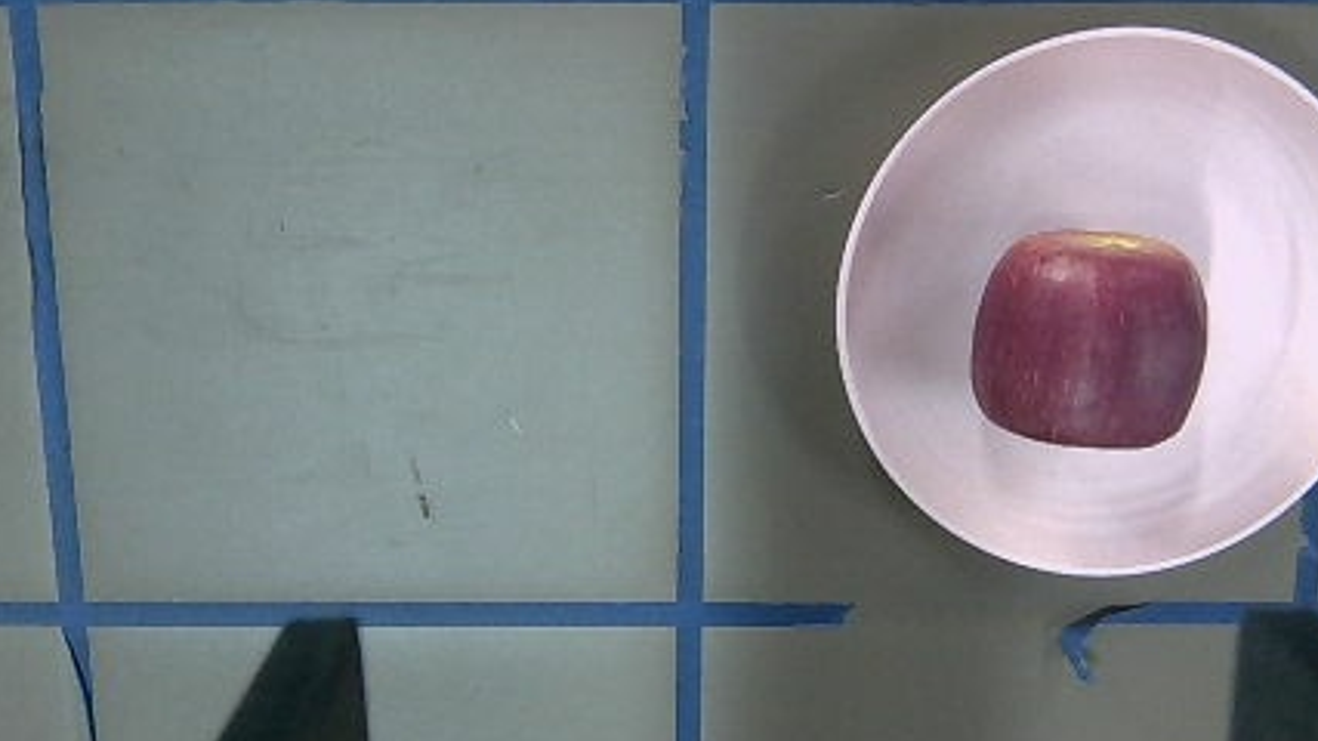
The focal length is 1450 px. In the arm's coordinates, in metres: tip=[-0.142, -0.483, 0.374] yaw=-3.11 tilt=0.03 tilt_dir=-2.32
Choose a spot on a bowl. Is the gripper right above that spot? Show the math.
Bowl: at (1165, 134)
Going straight down, the gripper lands at: (723, 223)
Error right in the picture ≈ 0.155 m
Error up in the picture ≈ 0.030 m
Picture right, in the arm's axes = (cos(yaw), sin(yaw)) = (cos(-3.11), sin(-3.11)) = (-1.000, -0.032)
Picture up, in the arm's axes = (-sin(yaw), cos(yaw)) = (0.032, -1.000)
Move = error right × picture right + error up × picture up = 0.155 × (-1.000, -0.032) + 0.030 × (0.032, -1.000) = (-0.154, -0.035) m
New position = tip + move = (-0.142, -0.483) + (-0.154, -0.035) = (-0.296, -0.518) m
Distance to move = √((-0.154)² + (-0.035)²) = 0.158 m
Lined up (within 0.02 m)? 0.158 ≥ 0.02, so no
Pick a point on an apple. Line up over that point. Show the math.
Apple: at (1088, 350)
Going straight down, the gripper lands at: (723, 223)
Error right in the picture ≈ 0.113 m
Error up in the picture ≈ -0.033 m
Picture right, in the arm's axes = (cos(yaw), sin(yaw)) = (cos(-3.11), sin(-3.11)) = (-1.000, -0.032)
Picture up, in the arm's axes = (-sin(yaw), cos(yaw)) = (0.032, -1.000)
Move = error right × picture right + error up × picture up = 0.113 × (-1.000, -0.032) + (-0.033) × (0.032, -1.000) = (-0.114, 0.029) m
New position = tip + move = (-0.142, -0.483) + (-0.114, 0.029) = (-0.256, -0.454) m
Distance to move = √((-0.114)² + 0.029²) = 0.118 m
Lined up already (within 0.02 m)? 0.118 ≥ 0.02, so no
